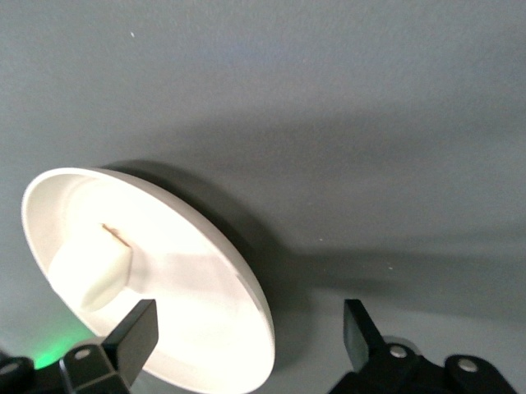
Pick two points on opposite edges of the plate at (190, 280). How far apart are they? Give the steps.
Real size ≈ 18.4 cm
Edge pixels: (27, 187), (273, 364)
Apparent size = √((273 − 27)² + (364 − 187)²) = 303 px
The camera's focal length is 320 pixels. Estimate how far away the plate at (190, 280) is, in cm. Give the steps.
Depth = focal length × real size ÷ apparent size = 320 × 18.4 ÷ 303 = 19.4 cm
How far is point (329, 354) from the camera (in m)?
0.21
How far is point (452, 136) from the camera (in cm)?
11.8
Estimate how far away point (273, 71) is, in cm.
13.0
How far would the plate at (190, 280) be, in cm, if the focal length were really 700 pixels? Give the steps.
Depth = focal length × real size ÷ apparent size = 700 × 18.4 ÷ 303 = 42.5 cm
